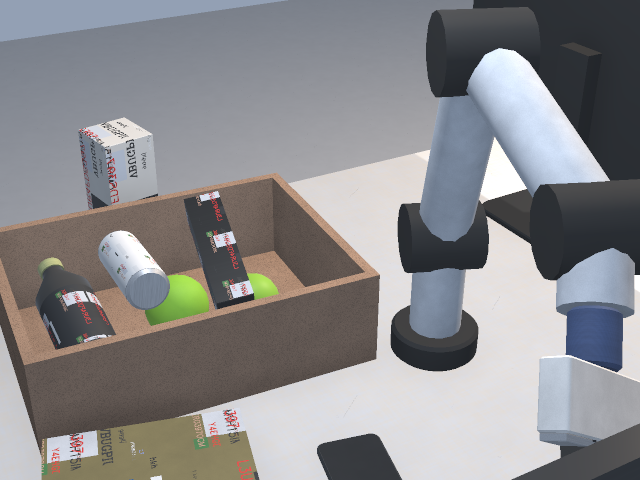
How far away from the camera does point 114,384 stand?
0.98 m

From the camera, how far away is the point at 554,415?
2.272ft

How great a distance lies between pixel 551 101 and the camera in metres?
0.82

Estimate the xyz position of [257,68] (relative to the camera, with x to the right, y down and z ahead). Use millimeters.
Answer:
(-322, -883, 4823)

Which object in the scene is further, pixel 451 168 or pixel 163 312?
pixel 163 312

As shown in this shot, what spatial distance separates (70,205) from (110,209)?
7.789ft

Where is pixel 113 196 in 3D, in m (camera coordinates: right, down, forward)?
(-0.273, -0.058, 1.240)

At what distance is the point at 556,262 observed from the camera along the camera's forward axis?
2.476ft

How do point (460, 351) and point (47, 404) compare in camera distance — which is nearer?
point (47, 404)

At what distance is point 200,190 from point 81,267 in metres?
0.19

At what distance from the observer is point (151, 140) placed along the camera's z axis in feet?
4.08

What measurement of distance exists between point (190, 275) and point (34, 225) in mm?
225

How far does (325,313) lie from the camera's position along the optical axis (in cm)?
106.6

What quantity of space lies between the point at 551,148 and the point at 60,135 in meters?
3.55

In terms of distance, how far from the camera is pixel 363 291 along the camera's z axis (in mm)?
1076

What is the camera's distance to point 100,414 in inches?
39.08
